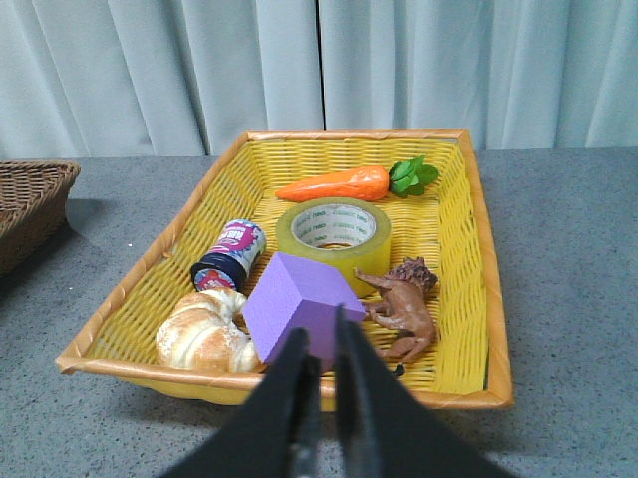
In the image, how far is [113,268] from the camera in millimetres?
533

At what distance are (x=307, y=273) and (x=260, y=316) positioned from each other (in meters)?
0.047

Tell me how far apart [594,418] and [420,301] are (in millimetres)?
141

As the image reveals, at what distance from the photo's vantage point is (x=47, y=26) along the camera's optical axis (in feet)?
2.287

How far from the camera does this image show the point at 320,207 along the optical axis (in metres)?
0.500

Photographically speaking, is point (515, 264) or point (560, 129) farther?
point (560, 129)

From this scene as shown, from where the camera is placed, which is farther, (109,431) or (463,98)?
(463,98)

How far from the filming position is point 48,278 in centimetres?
52.3

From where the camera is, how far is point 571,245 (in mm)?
512

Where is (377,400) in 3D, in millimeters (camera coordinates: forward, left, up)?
(80, -10, -28)

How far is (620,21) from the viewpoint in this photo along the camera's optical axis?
0.616m

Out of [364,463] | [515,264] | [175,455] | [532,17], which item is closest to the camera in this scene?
[364,463]

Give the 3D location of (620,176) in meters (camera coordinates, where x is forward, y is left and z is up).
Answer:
(0.634, -0.389, 0.065)

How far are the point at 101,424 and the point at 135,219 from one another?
0.312m

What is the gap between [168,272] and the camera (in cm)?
44.4

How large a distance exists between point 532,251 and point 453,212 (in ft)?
0.300

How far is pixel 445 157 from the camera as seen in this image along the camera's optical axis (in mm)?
585

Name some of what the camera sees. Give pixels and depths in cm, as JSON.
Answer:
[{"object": "brown toy animal", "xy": [405, 305], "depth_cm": 39.3}, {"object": "croissant", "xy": [204, 334], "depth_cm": 35.3}, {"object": "small dark jar", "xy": [228, 253], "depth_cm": 44.5}, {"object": "yellow basket", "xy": [485, 298], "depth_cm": 35.3}, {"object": "purple block", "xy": [298, 305], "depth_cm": 32.7}, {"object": "tape", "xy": [334, 234], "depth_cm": 51.7}]
